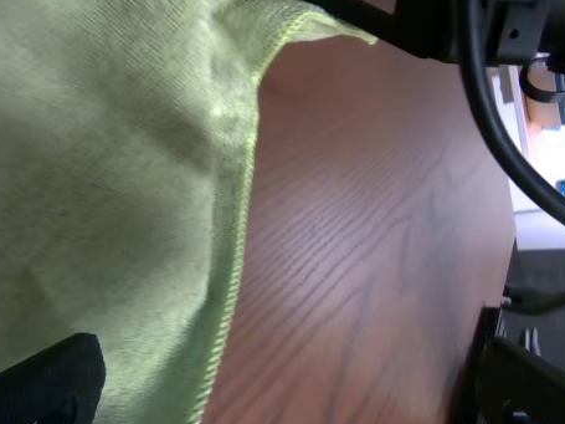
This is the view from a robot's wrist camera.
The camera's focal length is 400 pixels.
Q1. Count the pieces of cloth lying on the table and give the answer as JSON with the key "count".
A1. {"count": 1}

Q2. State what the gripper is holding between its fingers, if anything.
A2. The gripper isn't holding anything; its fingers are apart.

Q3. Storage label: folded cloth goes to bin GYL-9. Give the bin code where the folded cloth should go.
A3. Bin GYL-9

Q4. From this vantage point, how far off is the spot at pixel [474, 374]? Use millimetres. A rough figure will do. Number only.
A4. 438

Q5. The spot at pixel [179, 118] or the cloth at [49, 152], farther from camera?
A5. spot at pixel [179, 118]

Q6. How far back from the lens is the spot at pixel [313, 251]? Use millimetres. A rough figure will do. Number only.
A6. 215

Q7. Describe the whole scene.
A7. A pale green cloth with a stitched edge lies on a reddish-brown wood-grain table, filling the left side of the view. Black equipment and a black cable cross the upper right, and dark gripper tips show at the lower corners. Beyond the table's edge, the background is blurry, with some white and dark objects.

